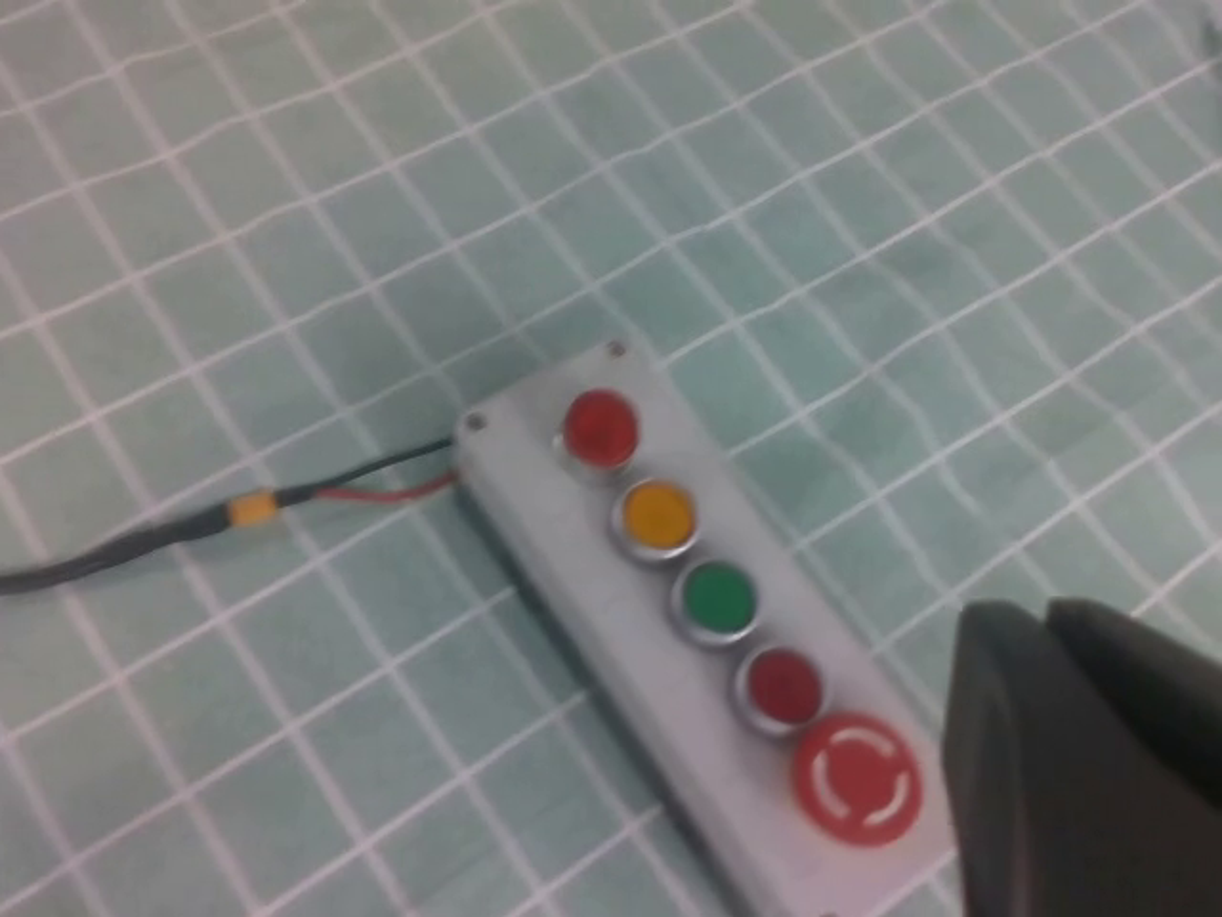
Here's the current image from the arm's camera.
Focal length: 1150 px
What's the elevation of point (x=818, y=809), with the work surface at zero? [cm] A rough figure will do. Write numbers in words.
Eight centimetres
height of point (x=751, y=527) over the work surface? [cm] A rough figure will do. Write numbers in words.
Seven centimetres
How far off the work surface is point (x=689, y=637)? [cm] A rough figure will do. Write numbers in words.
Seven centimetres
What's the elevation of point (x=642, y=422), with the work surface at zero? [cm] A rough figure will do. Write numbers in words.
Seven centimetres
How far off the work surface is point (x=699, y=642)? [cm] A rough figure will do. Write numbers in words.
Seven centimetres
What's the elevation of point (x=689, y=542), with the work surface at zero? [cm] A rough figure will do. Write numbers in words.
Eight centimetres
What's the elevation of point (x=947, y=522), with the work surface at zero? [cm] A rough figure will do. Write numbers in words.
Zero centimetres
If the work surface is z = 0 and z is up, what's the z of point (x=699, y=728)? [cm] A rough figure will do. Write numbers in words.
Seven centimetres
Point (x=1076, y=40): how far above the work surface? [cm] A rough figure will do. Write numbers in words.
Zero centimetres
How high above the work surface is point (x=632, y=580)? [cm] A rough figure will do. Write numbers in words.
Seven centimetres
